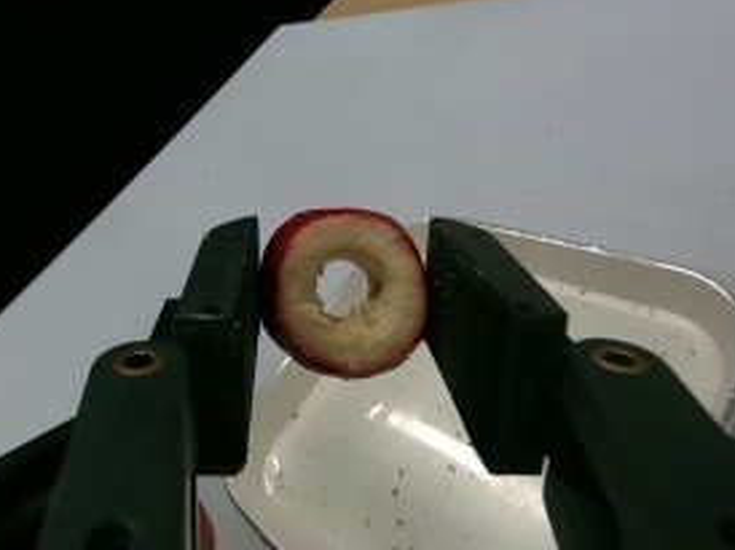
Query: Tell me if the fruit located at column 355, row 344 would slide into a 5 centimetres opening without touching the sides.
Result: Yep.
Query: Which object lies further away from the lens, the fruit located at column 355, row 344 or the tray?
Result: The tray.
Query: I need the actual distance from the fruit located at column 355, row 344 to the tray located at column 363, row 476, not the on-screen one. [cm]
Result: 15.6 centimetres.
